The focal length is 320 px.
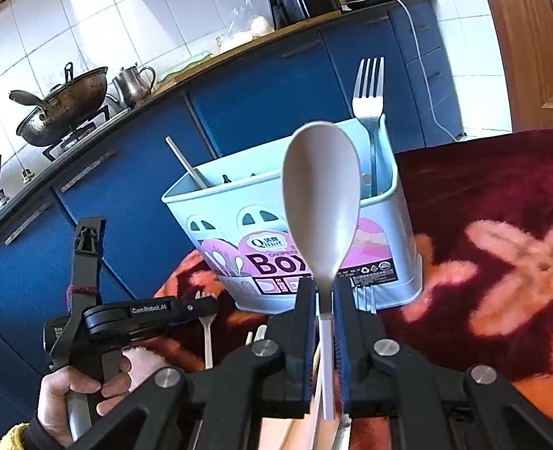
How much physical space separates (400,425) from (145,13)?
1.38m

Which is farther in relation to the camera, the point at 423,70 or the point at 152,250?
the point at 423,70

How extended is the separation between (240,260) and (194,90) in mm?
583

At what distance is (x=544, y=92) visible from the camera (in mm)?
908

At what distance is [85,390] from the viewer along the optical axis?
0.20 meters

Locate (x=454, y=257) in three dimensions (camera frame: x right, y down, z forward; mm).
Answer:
(156, 31, 249)

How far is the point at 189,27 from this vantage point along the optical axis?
1.08 m

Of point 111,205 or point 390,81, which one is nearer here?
point 111,205

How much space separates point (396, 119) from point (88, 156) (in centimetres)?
104.7

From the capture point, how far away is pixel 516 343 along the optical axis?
15.5 centimetres

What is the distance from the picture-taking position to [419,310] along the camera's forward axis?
227 mm

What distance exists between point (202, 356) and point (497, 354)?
25.0cm

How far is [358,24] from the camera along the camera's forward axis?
0.91 m

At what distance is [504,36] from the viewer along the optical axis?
0.90 meters

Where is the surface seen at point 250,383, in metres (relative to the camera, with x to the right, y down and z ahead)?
(-0.007, 0.038, 0.070)

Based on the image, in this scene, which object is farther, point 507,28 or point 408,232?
point 507,28

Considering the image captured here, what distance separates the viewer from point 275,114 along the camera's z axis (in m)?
0.84

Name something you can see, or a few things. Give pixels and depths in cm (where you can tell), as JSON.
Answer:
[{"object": "light blue utensil box", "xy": [394, 235], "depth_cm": 20.8}, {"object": "kettle", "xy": [133, 85], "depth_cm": 94.5}, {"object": "white fork", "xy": [208, 321], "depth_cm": 31.3}, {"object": "steel fork", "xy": [369, 95]}, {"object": "grey spoon", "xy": [320, 188], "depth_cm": 12.3}, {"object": "thin handle", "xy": [185, 162], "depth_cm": 30.0}]
